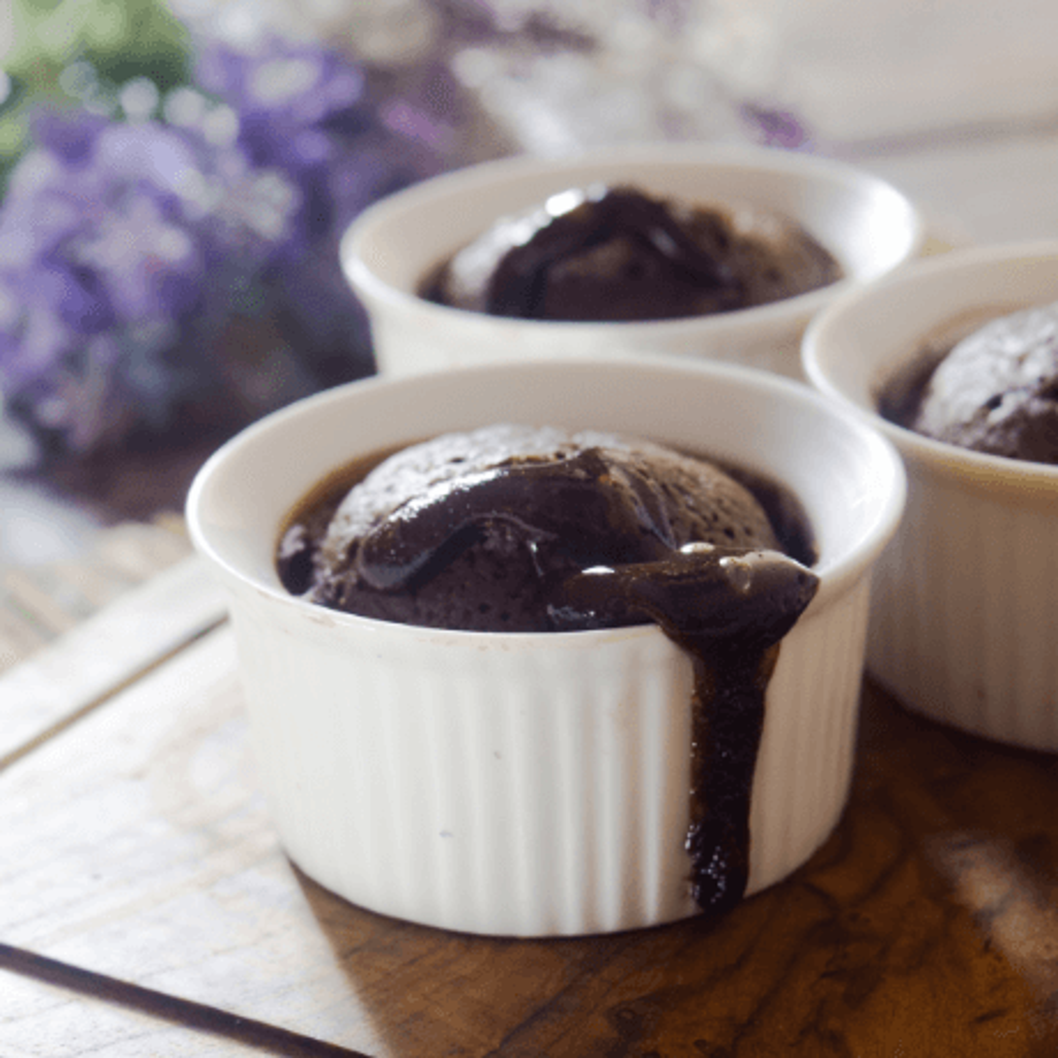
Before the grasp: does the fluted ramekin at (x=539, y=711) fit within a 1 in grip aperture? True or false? False
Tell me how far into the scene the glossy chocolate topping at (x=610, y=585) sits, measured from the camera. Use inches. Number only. 9.5
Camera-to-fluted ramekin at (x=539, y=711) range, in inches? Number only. 9.4
